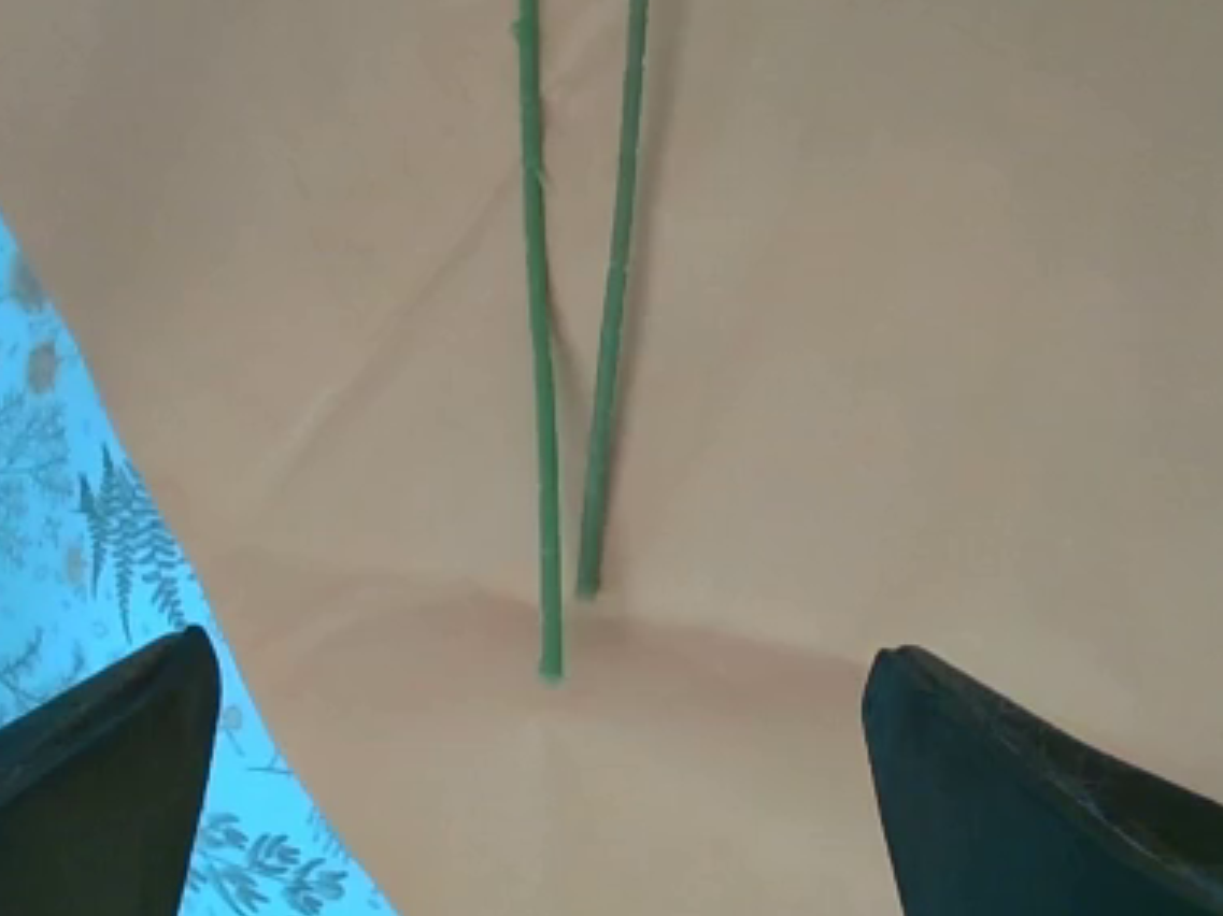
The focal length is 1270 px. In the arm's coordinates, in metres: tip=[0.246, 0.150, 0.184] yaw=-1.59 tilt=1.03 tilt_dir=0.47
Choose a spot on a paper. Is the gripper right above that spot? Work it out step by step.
Paper: pixel (1108, 291)
Going straight down, the gripper lands at: (1013, 586)
Error right in the picture ~ 0.020 m
Error up in the picture ~ 0.063 m
Picture right, in the arm's axes = (cos(yaw), sin(yaw)) = (cos(-1.59), sin(-1.59)) = (-0.019, -1.000)
Picture up, in the arm's axes = (-sin(yaw), cos(yaw)) = (1.000, -0.019)
Move = error right * picture right + error up * picture up = 0.020 * (-0.019, -1.000) + 0.063 * (1.000, -0.019) = (0.063, -0.021) m
New position = tip + move = (0.246, 0.150) + (0.063, -0.021) = (0.309, 0.129) m
Distance to move = sqrt(0.063**2 + (-0.021)**2) = 0.066 m
Lined up (within 0.02 m)? 0.066 >= 0.02, so no
